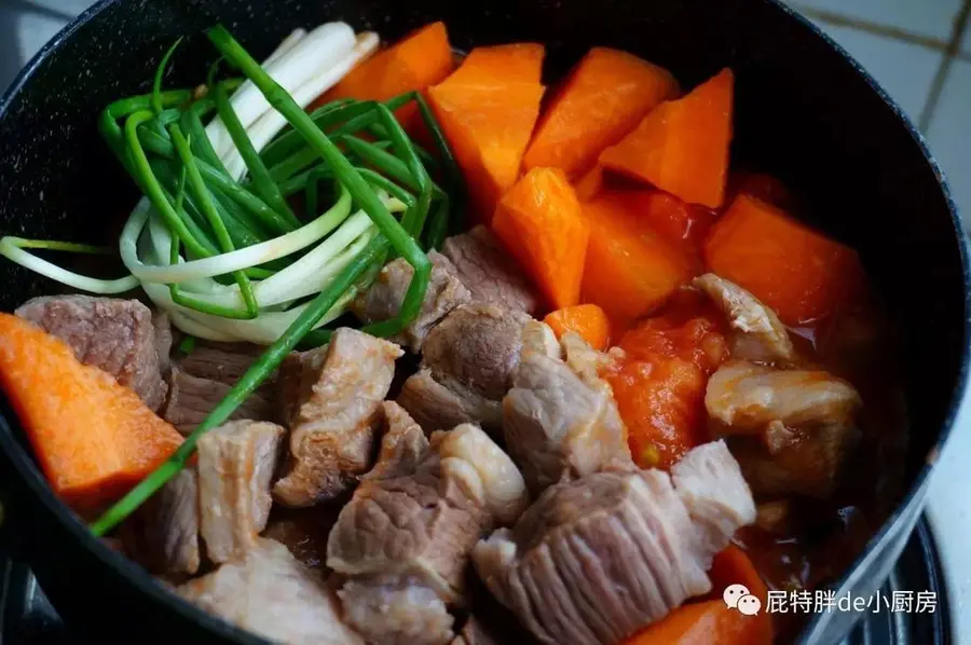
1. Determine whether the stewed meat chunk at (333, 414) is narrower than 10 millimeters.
No
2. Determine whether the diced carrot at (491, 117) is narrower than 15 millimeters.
No
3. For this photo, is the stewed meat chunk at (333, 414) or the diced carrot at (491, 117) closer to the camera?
the stewed meat chunk
